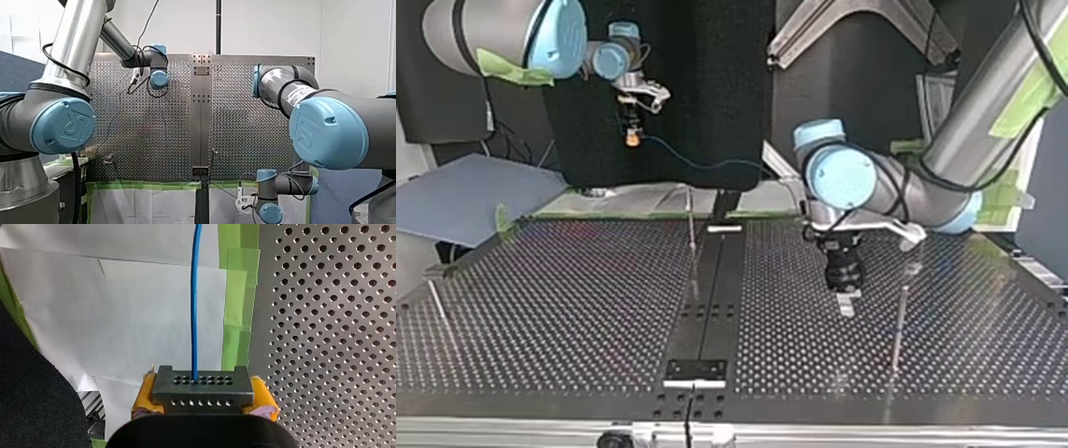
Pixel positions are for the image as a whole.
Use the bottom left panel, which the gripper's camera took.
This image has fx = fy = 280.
What depth would a depth sensor at the camera report for the surface at (x=81, y=239)?
1: 422 millimetres
2: 147 millimetres
3: 716 millimetres
4: 249 millimetres
=> 1
How far away from the viewer does the surface at (x=114, y=323) sit?
1: 483 millimetres
2: 693 millimetres
=> 1
Guess how far the surface at (x=232, y=296) is from the lens.
1: 1029 millimetres
2: 632 millimetres
3: 389 millimetres
=> 3
